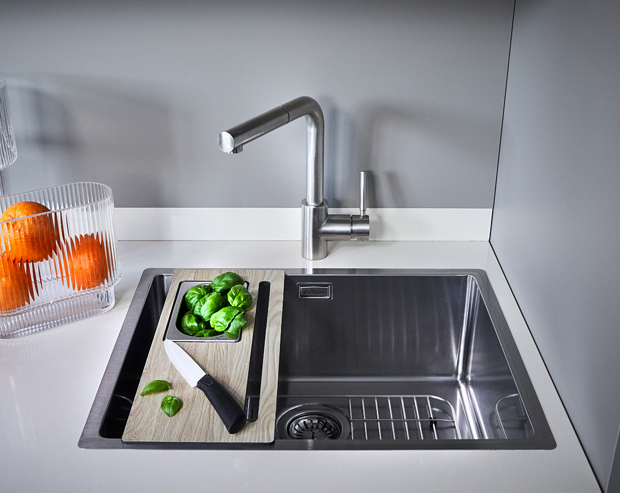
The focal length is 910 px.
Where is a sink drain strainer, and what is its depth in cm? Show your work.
Location: (314, 423)
Endpoints: (277, 422), (349, 424)
Apparent size = sqrt((349 - 277)^2 + (424 - 422)^2) = 72 px
Real size: about 10.9 cm
Depth = focal length * real size / apparent size = 910 * 10.9 / 72 = 137.8 cm
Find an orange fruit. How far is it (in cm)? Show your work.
Location: (86, 262)
Endpoints: (85, 234), (87, 289)
Apparent size = sqrt((87 - 85)^2 + (289 - 234)^2) = 55 px
Real size: about 7.7 cm
Depth = focal length * real size / apparent size = 910 * 7.7 / 55 = 127.4 cm
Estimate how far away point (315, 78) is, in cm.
145.4
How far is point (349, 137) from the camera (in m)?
1.491
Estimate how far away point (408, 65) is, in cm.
144.3
